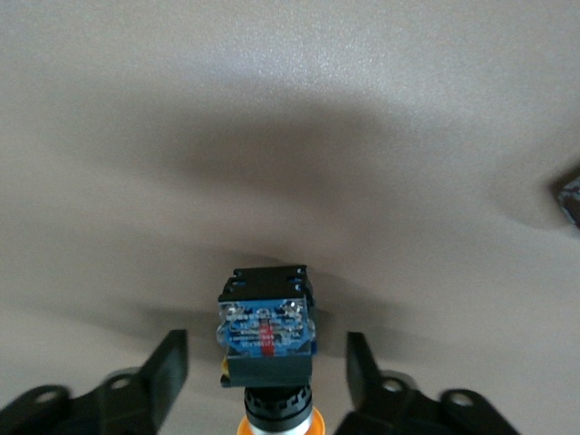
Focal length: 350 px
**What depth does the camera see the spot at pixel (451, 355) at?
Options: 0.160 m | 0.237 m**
0.160 m

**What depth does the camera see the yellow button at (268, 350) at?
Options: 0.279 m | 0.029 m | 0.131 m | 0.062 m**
0.131 m

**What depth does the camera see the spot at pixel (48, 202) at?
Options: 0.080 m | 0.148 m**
0.148 m

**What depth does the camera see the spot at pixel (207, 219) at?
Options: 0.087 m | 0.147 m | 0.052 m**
0.147 m

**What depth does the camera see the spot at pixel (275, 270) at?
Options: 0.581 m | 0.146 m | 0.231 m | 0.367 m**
0.146 m

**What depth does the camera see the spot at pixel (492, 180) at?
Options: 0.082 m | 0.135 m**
0.135 m

